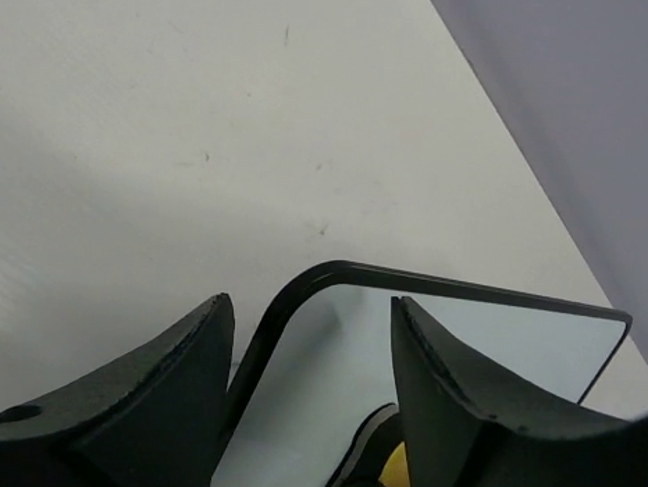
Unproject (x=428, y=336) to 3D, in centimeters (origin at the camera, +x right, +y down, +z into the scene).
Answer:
(2.1, 1.9, 11.0)

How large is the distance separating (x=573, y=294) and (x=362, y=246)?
397mm

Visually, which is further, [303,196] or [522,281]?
[522,281]

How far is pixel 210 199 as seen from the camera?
30.4 cm

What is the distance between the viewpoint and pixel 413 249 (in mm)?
438

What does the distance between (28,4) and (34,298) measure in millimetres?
133

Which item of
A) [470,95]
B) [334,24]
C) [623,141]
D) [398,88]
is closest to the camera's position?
[334,24]

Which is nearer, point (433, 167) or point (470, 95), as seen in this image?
point (433, 167)

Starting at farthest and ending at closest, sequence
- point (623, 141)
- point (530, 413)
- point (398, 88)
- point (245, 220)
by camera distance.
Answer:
1. point (623, 141)
2. point (398, 88)
3. point (245, 220)
4. point (530, 413)

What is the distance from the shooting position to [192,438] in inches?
4.17

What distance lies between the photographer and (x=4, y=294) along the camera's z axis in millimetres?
225

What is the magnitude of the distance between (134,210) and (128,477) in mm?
214

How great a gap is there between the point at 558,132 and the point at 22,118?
0.549 meters

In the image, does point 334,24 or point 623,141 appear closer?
point 334,24

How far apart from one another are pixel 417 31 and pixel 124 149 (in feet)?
1.036

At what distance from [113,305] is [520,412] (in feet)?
0.733

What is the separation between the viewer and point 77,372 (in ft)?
0.791

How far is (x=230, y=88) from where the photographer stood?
32.5cm

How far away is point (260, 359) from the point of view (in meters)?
0.158

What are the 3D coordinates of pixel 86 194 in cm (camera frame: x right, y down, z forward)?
(-11.0, -2.3, 25.5)

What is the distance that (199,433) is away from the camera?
11.1cm

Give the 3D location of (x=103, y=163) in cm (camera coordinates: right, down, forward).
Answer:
(-10.6, -3.8, 26.3)

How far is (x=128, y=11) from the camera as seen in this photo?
0.284 m
